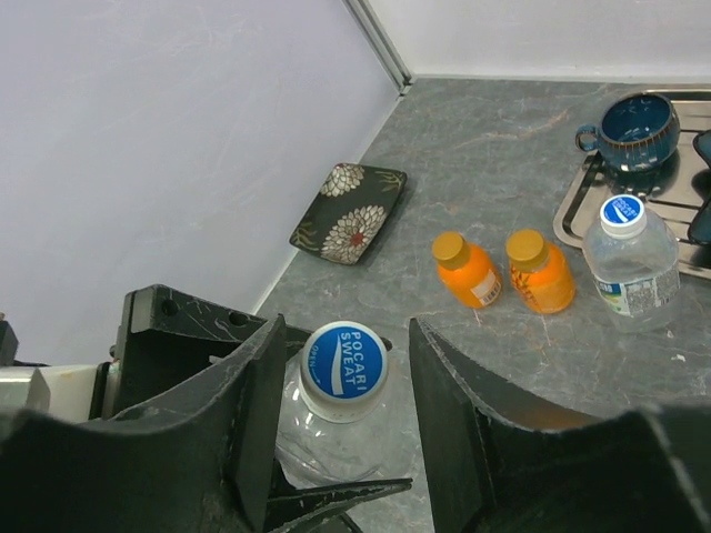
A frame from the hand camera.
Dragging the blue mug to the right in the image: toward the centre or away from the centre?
away from the centre
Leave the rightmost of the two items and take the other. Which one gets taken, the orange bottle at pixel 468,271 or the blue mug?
the orange bottle
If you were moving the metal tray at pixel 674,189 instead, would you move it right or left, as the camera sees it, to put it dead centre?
left
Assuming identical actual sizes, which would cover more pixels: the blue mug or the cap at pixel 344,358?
the cap
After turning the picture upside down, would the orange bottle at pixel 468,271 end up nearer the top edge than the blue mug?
yes
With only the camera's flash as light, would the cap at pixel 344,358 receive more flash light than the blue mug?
yes
